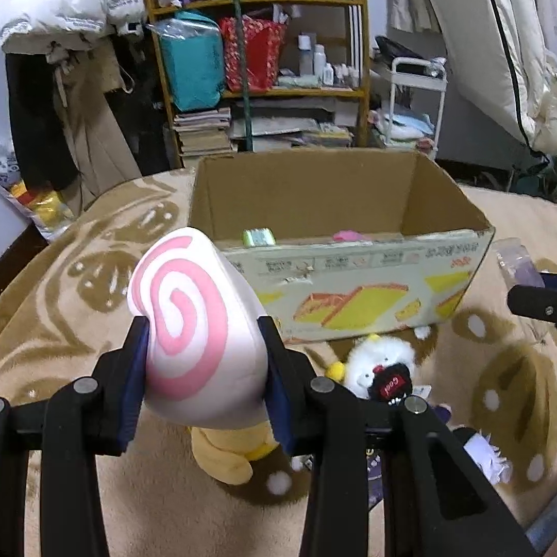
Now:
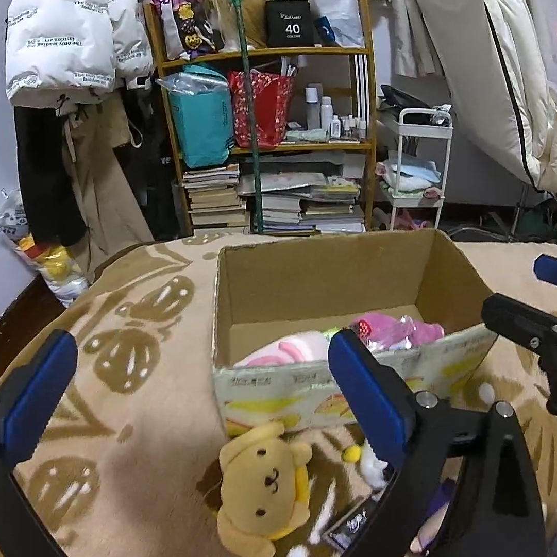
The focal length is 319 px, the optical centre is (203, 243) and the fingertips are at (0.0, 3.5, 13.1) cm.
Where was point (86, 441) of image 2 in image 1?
[66, 361]
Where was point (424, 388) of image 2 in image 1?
[410, 303]
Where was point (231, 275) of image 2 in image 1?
[210, 184]
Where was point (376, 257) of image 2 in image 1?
[357, 174]
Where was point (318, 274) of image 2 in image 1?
[298, 188]
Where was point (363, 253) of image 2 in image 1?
[343, 168]
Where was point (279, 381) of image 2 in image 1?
[252, 268]
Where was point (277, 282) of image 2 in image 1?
[257, 194]
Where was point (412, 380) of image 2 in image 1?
[396, 288]
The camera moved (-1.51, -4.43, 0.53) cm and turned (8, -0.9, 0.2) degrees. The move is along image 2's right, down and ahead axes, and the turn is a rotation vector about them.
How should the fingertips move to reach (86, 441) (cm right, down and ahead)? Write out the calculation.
Same point in image 1: (66, 361)
Lens distortion: too large to triangulate
Estimated depth ≈ 26.3 cm
Right of the camera ≈ -11.9 cm
Down from the camera ≈ 20.3 cm
From the fingertips = (right, down, depth) − fingertips = (-11.9, 20.3, 26.3) − (0.0, 3.5, 13.1) = (-11.9, 16.8, 13.2) cm
Between the fingers? no
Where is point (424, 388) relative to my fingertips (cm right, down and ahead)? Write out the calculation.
Same point in image 1: (410, 303)
Lens distortion: too large to triangulate
Estimated depth ≈ 19.9 cm
Right of the camera ≈ 18.7 cm
Down from the camera ≈ 12.3 cm
From the fingertips = (right, down, depth) − fingertips = (18.7, 12.3, 19.9) − (0.0, 3.5, 13.1) = (18.7, 8.8, 6.8) cm
Between the fingers? no
